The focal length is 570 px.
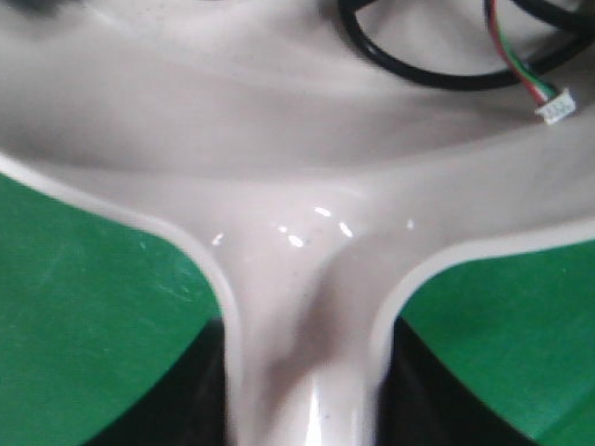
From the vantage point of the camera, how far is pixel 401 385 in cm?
9.4

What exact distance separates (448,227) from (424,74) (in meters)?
0.051

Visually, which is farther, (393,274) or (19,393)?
(19,393)

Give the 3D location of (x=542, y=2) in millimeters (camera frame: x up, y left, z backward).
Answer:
(50, -56, -130)

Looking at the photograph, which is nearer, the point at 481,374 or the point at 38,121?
the point at 38,121

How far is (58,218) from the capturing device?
0.202 m

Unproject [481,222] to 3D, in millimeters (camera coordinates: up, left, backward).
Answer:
(0, -34, -105)

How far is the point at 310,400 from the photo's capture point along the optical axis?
94 millimetres

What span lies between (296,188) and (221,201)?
1.6 centimetres

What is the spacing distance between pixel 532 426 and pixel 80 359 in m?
0.176

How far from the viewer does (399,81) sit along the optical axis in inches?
5.74

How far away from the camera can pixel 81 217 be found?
200 mm

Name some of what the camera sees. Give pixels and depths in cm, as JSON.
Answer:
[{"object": "handle", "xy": [306, 400], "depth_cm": 9.4}, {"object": "small white connector", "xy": [555, 106], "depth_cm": 11.6}, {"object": "pan", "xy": [242, 112], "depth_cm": 13.9}]

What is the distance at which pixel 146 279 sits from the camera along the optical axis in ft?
0.686

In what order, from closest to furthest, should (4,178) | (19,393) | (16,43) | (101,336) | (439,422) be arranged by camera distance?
(439,422) < (16,43) < (4,178) < (101,336) < (19,393)

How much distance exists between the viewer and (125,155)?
12.1cm

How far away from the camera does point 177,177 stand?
11.9 centimetres

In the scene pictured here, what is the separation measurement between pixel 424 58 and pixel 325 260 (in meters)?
0.065
